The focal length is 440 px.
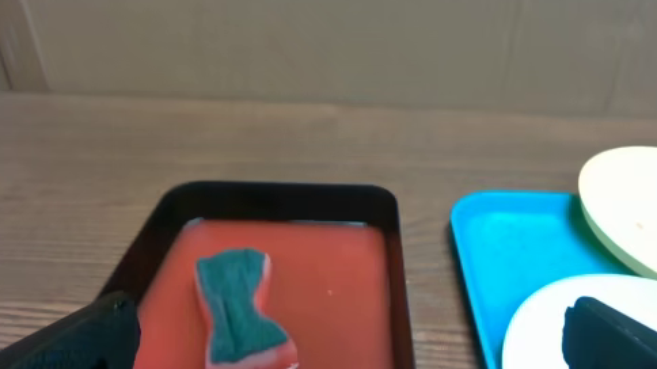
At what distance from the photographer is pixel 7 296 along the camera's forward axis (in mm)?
327

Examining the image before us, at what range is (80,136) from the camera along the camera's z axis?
21.31 inches

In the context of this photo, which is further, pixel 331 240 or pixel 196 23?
pixel 196 23

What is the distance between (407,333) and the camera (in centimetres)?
25.9

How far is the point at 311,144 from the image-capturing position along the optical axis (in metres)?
0.515

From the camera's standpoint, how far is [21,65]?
0.656 m

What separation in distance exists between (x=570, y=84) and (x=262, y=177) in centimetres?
43.0

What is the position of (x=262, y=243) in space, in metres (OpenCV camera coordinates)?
(-0.052, 0.047, 0.361)

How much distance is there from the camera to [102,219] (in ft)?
1.318

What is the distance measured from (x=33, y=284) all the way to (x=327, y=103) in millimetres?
399

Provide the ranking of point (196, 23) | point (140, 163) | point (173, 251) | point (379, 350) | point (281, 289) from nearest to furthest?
point (379, 350), point (281, 289), point (173, 251), point (140, 163), point (196, 23)

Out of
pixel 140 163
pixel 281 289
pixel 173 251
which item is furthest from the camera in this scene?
pixel 140 163

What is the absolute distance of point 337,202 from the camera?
366 millimetres

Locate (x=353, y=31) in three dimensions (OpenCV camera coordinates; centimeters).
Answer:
(3.4, -20.2, 57.2)

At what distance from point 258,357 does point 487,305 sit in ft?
0.520

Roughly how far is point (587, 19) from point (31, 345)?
634 mm

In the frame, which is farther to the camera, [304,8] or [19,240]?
[304,8]

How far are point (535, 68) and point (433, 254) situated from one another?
1.164 feet

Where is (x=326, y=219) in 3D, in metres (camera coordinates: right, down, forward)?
(-0.001, 0.029, 0.376)

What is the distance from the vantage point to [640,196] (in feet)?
1.263

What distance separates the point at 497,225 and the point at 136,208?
325mm

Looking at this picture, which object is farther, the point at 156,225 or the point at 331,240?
the point at 331,240

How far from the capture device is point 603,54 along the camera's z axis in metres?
0.546
